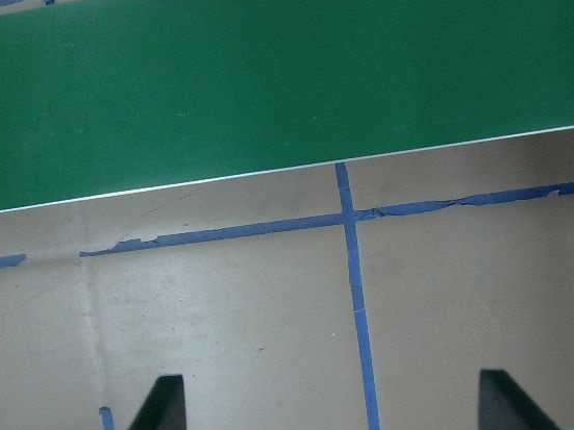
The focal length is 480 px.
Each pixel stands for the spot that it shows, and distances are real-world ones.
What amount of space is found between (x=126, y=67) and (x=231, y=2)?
0.094 meters

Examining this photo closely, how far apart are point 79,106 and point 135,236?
0.419 feet

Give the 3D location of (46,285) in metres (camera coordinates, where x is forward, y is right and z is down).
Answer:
(0.455, -0.224, 0.066)

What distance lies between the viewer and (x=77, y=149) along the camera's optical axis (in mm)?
375

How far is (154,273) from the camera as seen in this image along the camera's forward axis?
44.7 centimetres

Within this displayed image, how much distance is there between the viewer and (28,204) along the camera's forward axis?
1.239ft

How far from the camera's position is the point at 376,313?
43.5cm

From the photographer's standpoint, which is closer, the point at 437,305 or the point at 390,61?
the point at 390,61

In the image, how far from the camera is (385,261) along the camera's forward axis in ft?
1.414

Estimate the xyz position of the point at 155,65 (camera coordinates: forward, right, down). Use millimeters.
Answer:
(367, -99, -114)

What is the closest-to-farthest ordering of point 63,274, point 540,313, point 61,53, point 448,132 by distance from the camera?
point 448,132 < point 61,53 < point 540,313 < point 63,274

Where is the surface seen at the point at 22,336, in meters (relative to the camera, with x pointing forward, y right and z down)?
(0.460, -0.249, 0.115)

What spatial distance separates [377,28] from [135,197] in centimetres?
25.4

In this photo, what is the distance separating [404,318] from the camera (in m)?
0.433

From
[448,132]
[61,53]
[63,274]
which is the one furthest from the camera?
[63,274]

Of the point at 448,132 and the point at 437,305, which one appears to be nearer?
the point at 448,132

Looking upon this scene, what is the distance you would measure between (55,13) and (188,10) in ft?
0.338

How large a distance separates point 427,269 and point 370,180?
3.68 inches

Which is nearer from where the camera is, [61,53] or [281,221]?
[61,53]

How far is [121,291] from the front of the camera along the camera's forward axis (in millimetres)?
450

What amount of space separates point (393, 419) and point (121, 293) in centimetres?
27.4

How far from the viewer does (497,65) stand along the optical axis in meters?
0.348

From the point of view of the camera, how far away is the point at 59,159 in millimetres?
376
